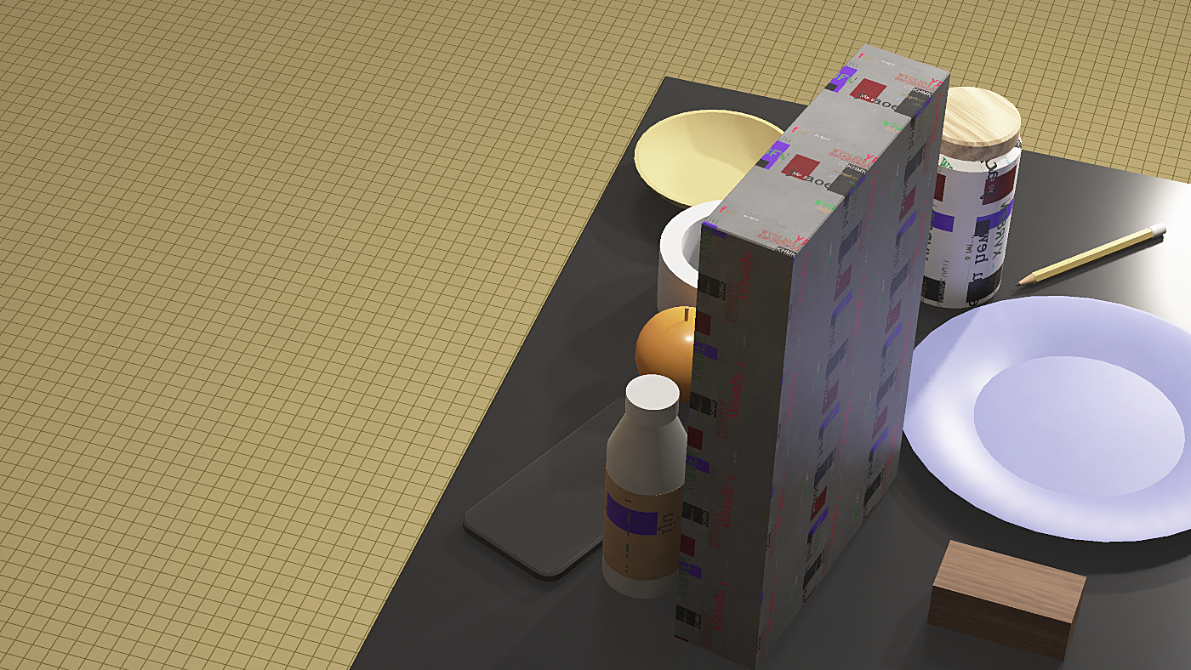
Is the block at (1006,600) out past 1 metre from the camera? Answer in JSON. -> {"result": true}
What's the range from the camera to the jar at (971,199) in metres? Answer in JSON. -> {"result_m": 1.76}
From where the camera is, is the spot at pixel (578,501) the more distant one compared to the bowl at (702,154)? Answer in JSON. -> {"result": false}
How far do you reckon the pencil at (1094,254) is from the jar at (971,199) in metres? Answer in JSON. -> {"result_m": 0.15}
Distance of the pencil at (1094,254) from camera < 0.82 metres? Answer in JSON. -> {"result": false}
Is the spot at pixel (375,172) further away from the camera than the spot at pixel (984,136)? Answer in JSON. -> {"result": true}
